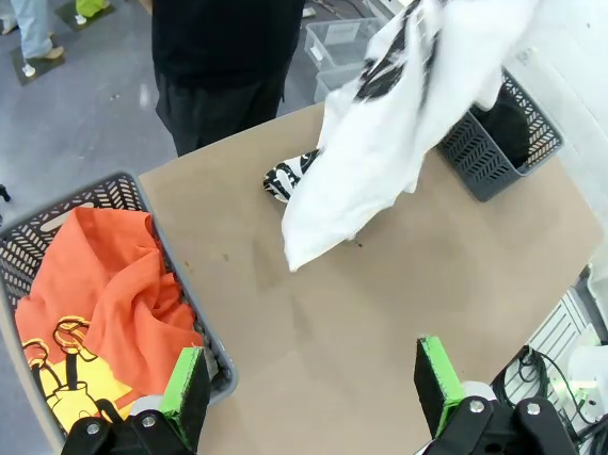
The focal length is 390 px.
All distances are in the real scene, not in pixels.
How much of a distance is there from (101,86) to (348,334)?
1.75 m

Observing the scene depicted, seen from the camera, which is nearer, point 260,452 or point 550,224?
point 260,452

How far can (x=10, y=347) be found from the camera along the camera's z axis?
433 millimetres

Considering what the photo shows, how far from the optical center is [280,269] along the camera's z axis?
571 millimetres

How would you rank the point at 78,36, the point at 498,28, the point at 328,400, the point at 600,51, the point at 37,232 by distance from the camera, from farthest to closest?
the point at 78,36
the point at 600,51
the point at 328,400
the point at 37,232
the point at 498,28

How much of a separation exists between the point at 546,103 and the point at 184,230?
1.92 metres

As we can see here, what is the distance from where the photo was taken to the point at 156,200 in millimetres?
572

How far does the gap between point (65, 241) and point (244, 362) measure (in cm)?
28.6

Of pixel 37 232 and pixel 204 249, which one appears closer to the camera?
pixel 37 232

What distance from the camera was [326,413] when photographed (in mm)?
501

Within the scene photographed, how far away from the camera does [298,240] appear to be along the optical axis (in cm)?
42.4

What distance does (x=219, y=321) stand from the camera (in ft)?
1.72

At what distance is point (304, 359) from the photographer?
0.53m

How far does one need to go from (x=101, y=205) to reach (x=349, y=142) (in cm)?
34.0

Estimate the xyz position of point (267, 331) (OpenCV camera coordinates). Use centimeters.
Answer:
(-5.2, 14.8, 53.1)

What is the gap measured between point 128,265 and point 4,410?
1308mm

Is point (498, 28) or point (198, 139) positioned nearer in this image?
point (498, 28)

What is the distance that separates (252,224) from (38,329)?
0.35 m

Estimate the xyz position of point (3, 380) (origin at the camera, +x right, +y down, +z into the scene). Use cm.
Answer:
(-114.9, 58.6, 106.4)

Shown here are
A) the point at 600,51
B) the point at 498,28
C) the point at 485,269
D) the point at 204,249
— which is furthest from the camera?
the point at 600,51

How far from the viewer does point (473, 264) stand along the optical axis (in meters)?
0.64

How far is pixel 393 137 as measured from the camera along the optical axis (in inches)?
13.19

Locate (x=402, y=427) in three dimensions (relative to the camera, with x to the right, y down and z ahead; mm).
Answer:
(148, 301, 512)
